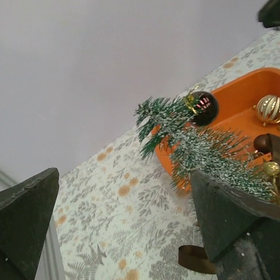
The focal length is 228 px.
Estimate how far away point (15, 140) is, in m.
0.728
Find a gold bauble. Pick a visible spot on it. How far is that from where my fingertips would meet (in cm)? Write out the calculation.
Where the fingertips would meet: pixel (123, 171), depth ≈ 14.9 cm
Gold bauble: pixel (270, 108), depth ≈ 57.4 cm
Ahead = object depth - fingertip depth = 57.4 - 14.9 = 42.5 cm
Right of the fingertips ≈ 36.9 cm
Down from the fingertips ≈ -10.5 cm
Straight-line distance = √(ahead² + right² + down²) = √(42.5² + 36.9² + (-10.5)²) = 57.3 cm
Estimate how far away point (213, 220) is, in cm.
10.7
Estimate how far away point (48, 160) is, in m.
0.815
